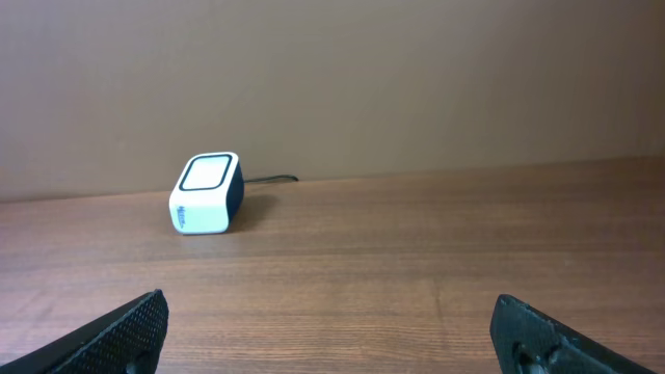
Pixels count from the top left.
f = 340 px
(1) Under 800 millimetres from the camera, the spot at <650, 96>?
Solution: Yes
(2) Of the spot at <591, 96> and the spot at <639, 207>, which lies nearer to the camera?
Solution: The spot at <639, 207>
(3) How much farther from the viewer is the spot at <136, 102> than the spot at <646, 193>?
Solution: ~124 millimetres
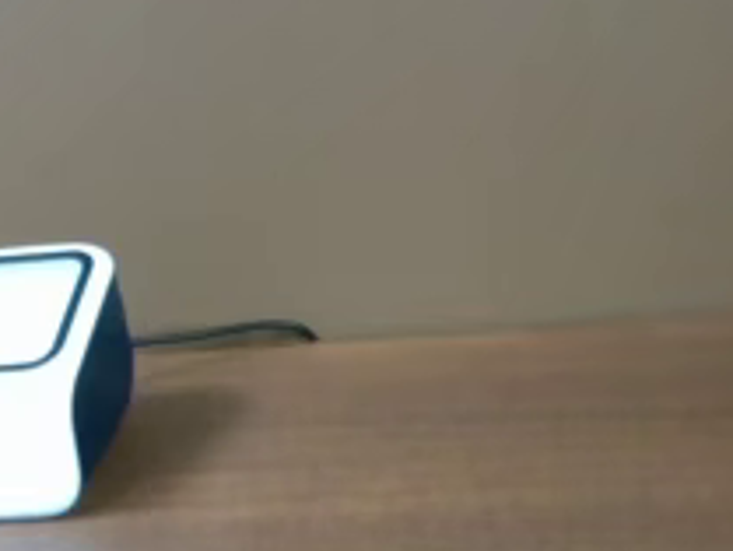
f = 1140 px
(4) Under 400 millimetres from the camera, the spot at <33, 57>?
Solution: No
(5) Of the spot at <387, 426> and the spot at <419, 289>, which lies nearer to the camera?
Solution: The spot at <387, 426>
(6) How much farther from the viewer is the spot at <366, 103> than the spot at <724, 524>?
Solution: ~167 millimetres
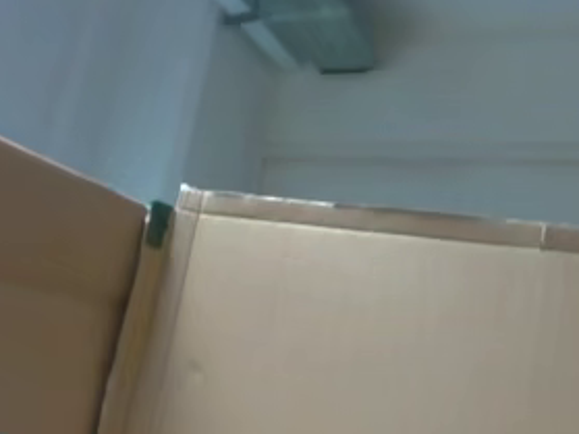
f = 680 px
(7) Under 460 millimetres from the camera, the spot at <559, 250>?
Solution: No
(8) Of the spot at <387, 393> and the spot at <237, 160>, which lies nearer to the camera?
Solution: The spot at <387, 393>
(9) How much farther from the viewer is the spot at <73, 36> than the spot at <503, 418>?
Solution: ~1988 millimetres
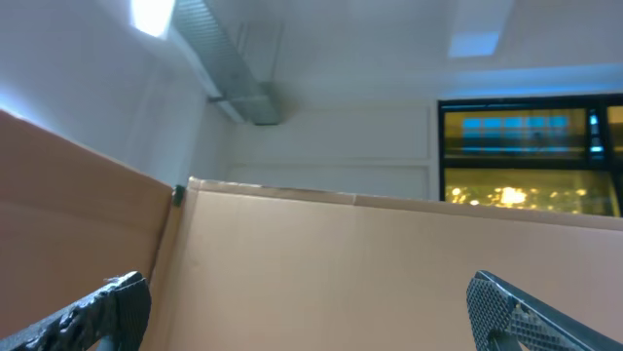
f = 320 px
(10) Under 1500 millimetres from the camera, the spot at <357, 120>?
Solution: No
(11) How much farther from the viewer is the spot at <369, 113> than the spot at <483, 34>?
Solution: ~605 millimetres
